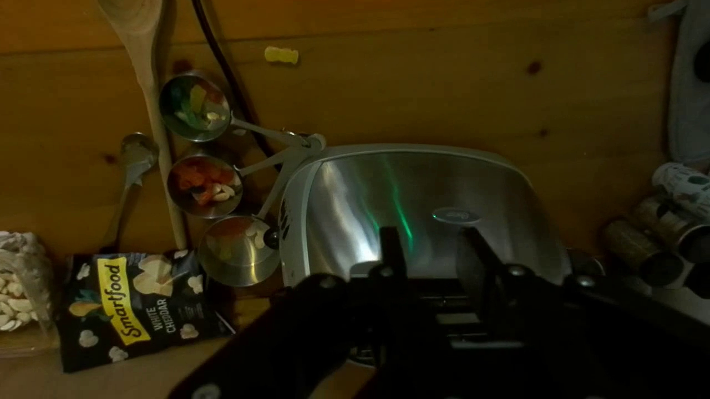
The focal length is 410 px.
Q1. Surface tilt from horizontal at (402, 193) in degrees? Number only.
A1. 83

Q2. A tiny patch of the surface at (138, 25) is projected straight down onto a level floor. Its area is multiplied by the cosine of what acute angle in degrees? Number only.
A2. 19

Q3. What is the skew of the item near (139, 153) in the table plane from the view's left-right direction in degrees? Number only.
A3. 63

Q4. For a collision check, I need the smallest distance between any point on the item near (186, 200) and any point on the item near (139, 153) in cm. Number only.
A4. 1.6

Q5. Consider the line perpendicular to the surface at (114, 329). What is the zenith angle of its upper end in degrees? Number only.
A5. 16

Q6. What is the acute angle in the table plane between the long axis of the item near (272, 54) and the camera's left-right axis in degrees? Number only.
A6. 7

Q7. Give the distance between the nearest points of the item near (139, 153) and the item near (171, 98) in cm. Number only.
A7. 2.2

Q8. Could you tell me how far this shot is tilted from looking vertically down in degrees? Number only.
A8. 31

